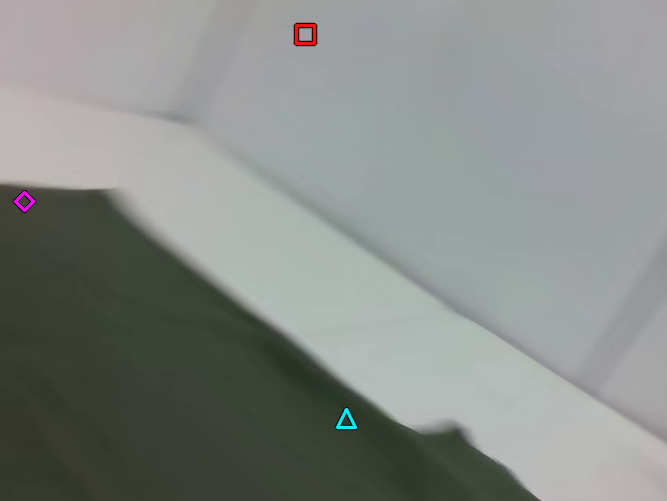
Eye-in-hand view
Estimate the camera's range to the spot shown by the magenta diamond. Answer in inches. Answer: 27.5
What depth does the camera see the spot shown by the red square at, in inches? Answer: 39.6
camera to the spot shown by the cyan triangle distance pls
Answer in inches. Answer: 21.6
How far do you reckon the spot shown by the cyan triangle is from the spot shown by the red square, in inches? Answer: 24.3
